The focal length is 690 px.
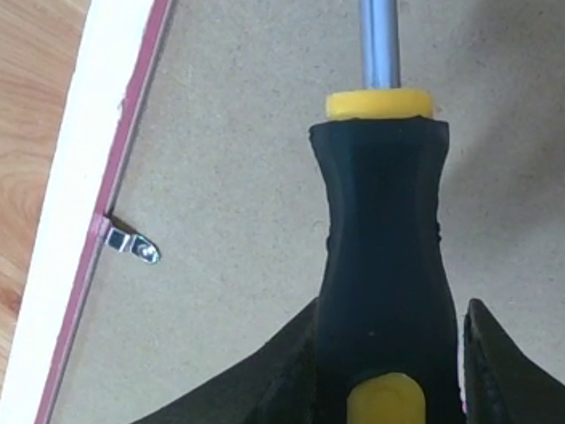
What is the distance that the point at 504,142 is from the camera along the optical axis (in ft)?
0.49

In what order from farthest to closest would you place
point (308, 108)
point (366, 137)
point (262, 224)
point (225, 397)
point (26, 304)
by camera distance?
point (26, 304) → point (262, 224) → point (308, 108) → point (366, 137) → point (225, 397)

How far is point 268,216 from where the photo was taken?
189 mm

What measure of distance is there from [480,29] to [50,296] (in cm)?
16.4

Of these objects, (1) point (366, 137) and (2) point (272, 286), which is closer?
(1) point (366, 137)

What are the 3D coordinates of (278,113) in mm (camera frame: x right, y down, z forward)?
(0, -24, 172)

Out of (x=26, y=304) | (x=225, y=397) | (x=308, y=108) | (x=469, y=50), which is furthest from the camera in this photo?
(x=26, y=304)

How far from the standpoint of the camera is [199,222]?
20.0 cm

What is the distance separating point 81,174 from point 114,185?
0.01 meters

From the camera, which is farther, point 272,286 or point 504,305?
point 272,286

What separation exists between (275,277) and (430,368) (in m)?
0.10

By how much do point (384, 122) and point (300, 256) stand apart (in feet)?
0.26

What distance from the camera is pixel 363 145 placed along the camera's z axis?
117 millimetres

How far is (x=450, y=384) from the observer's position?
106 mm

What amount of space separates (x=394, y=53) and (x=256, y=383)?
6.6 cm

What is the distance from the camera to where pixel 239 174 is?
186mm

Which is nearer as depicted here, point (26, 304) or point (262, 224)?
point (262, 224)

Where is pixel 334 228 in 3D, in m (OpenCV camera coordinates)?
(0.009, 0.003, 0.119)

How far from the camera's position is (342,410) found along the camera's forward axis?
107 mm

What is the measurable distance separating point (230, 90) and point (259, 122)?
10 millimetres

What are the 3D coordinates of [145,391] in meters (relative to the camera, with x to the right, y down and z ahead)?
(-0.045, 0.061, 0.247)

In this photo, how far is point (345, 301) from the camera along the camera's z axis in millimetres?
112

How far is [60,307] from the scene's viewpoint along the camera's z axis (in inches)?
9.35
